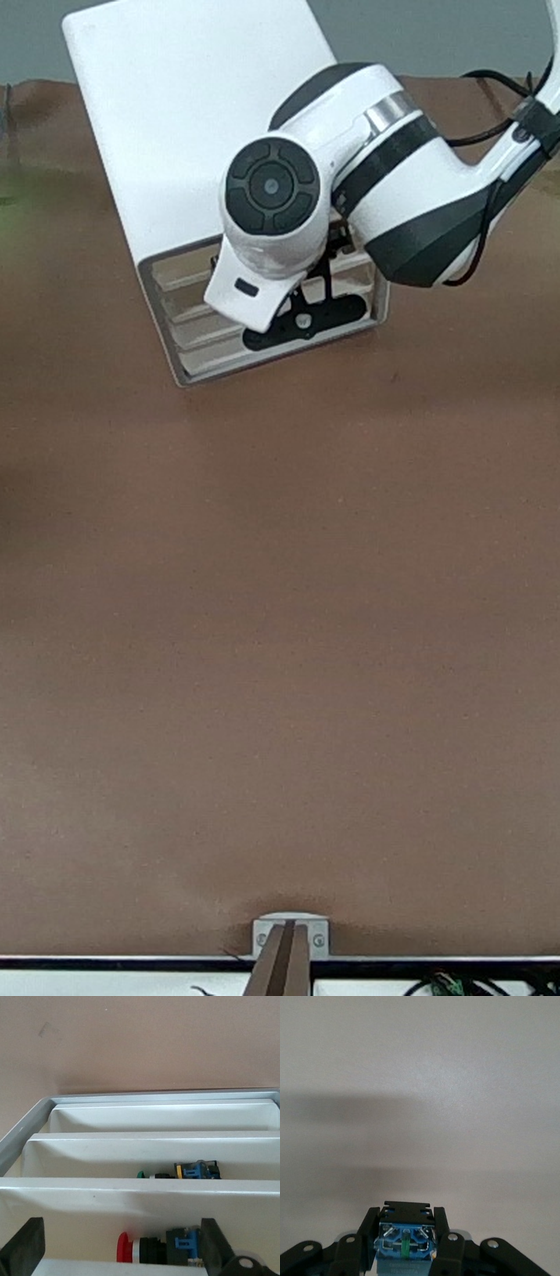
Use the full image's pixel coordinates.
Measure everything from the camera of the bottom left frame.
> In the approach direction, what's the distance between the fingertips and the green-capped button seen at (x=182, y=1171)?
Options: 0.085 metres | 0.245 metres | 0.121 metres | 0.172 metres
0.085 metres
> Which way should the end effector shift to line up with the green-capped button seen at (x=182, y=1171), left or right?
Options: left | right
right
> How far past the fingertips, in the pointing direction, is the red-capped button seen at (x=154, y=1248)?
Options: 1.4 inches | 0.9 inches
1.4 inches
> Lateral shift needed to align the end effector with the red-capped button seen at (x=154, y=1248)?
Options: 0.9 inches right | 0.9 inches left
0.9 inches right
